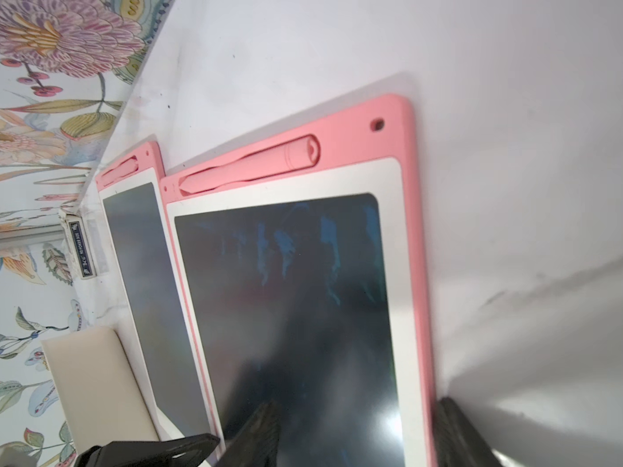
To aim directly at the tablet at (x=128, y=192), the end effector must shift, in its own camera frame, up.
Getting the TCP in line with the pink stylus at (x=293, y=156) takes 23 millimeters left and 70 millimeters up.
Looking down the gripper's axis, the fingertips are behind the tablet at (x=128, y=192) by 183 millimeters.
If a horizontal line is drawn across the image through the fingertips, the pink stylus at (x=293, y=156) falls above it.
